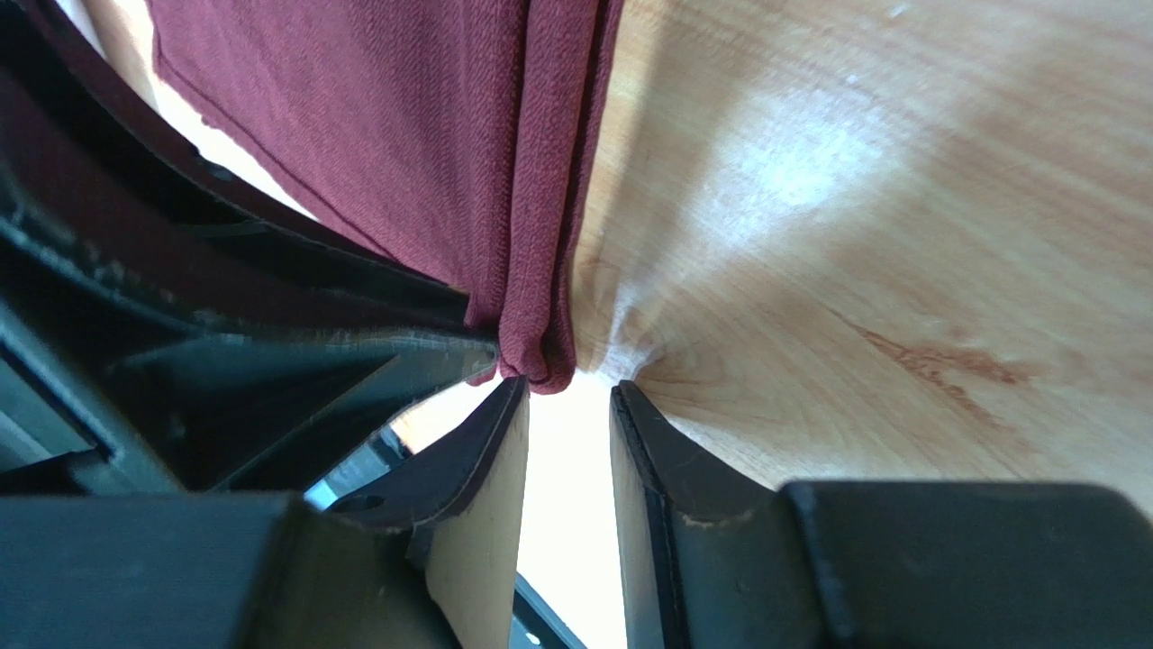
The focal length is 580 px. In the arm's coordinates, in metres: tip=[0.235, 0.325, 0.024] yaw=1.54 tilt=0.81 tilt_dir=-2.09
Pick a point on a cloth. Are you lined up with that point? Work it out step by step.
Cloth: pixel (414, 109)
Spot straight below the gripper: (597, 369)
Error right in the picture ≈ -0.061 m
Error up in the picture ≈ 0.061 m
Picture right, in the arm's axes = (cos(yaw), sin(yaw)) = (cos(1.54), sin(1.54)) = (0.031, 1.000)
Picture up, in the arm's axes = (-sin(yaw), cos(yaw)) = (-1.000, 0.031)
Move = error right · picture right + error up · picture up = -0.061 · (0.031, 1.000) + 0.061 · (-1.000, 0.031) = (-0.063, -0.059) m
New position = tip + move = (0.235, 0.325) + (-0.063, -0.059) = (0.172, 0.266) m
Distance to move = √((-0.063)² + (-0.059)²) = 0.086 m
Lined up (within 0.02 m)? 0.086 ≥ 0.02, so no
